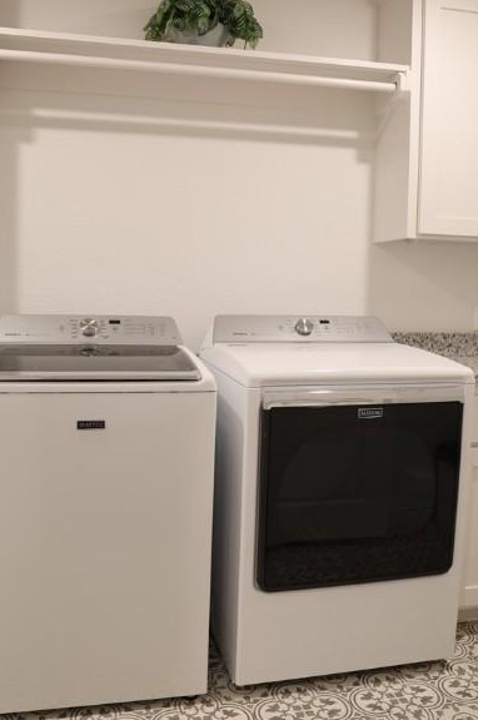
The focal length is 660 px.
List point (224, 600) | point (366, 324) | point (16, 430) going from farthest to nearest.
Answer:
point (366, 324) > point (224, 600) > point (16, 430)

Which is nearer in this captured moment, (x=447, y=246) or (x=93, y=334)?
(x=93, y=334)

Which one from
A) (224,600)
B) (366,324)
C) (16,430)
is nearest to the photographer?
(16,430)

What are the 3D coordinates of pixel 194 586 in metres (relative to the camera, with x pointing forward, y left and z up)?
(1.85, 0.12, -0.62)

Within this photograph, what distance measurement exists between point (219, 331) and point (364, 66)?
102 cm

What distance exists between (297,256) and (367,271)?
0.30 metres

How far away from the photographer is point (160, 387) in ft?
5.70

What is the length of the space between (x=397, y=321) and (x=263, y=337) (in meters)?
0.66

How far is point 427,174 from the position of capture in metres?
2.30

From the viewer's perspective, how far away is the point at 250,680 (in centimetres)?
191

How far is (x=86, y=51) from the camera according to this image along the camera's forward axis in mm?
2195

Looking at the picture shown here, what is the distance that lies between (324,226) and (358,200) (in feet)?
0.56

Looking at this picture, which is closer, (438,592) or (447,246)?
(438,592)

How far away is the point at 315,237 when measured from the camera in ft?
8.35

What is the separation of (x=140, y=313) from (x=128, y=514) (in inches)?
34.3

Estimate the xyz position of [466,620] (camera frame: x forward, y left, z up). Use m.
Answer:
(2.35, -0.78, -0.89)

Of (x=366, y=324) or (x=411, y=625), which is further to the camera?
(x=366, y=324)

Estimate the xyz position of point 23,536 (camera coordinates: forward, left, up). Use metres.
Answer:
(1.71, 0.55, -0.45)

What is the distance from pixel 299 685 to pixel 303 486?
0.61 metres

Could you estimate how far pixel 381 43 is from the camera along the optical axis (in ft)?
8.24

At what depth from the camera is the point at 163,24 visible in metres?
2.11

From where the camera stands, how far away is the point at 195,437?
5.84 ft

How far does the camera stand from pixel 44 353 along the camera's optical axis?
78.5 inches
